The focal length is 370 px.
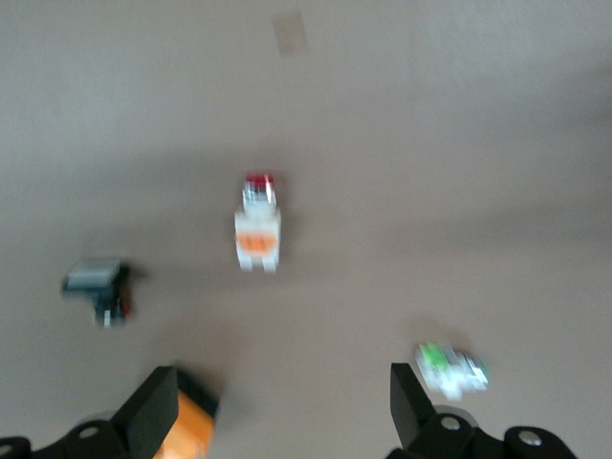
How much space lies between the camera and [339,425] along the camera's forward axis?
1.417 ft

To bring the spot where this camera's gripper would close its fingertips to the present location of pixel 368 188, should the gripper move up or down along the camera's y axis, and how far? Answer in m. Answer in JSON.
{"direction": "up", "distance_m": 0.103}

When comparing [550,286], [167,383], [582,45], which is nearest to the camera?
[167,383]

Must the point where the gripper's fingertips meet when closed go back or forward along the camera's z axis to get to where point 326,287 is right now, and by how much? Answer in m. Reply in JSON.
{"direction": "forward", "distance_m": 0.206}

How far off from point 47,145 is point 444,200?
14.16 inches

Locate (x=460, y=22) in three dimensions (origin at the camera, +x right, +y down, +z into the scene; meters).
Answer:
(0.119, -0.166, 0.288)

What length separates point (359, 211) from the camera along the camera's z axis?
1.124 ft

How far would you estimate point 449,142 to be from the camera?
1.048 ft

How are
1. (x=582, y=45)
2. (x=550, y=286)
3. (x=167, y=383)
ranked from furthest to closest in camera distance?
1. (x=550, y=286)
2. (x=582, y=45)
3. (x=167, y=383)

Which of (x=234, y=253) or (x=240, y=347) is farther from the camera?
(x=240, y=347)

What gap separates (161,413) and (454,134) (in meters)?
0.297

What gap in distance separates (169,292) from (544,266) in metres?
0.372

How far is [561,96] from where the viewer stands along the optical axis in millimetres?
305

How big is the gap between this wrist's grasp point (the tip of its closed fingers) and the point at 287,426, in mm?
316

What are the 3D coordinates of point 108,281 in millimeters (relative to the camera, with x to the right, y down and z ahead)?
(-182, 44, 335)

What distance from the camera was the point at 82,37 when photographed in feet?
0.974

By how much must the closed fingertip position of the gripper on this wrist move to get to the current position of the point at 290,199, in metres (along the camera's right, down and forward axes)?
(-0.007, -0.094, 0.176)

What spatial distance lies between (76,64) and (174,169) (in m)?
0.113

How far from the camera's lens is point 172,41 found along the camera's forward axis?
29.6 centimetres

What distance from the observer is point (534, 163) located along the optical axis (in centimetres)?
32.4

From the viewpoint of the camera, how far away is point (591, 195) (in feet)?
1.092

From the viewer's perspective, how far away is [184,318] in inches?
15.20

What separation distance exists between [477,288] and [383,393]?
158mm

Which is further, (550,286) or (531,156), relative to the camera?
(550,286)

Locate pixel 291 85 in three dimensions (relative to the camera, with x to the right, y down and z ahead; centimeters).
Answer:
(-1.5, -12.3, 30.6)

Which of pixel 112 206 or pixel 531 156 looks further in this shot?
pixel 112 206

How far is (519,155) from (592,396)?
0.967 ft
